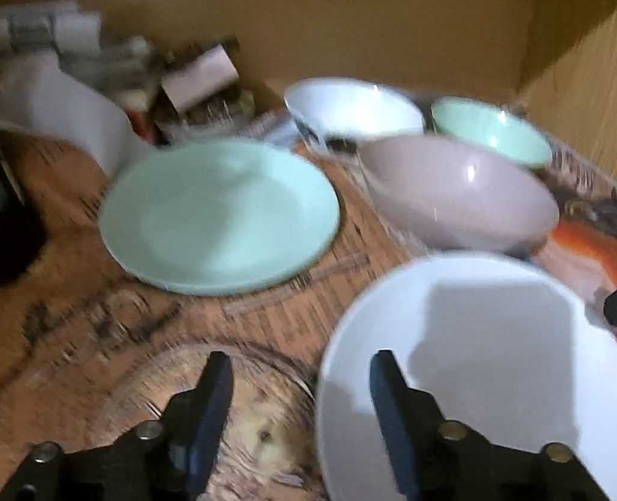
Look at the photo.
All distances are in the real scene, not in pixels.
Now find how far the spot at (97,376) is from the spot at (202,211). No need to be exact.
about 153mm
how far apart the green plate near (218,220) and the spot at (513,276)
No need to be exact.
about 210mm
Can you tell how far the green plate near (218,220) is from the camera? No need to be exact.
about 274mm
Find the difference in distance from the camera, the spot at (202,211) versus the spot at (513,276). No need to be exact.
about 84mm
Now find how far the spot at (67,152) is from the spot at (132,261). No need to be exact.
about 115mm
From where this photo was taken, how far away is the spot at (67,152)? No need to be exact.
about 238mm
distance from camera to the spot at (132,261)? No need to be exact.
about 221mm
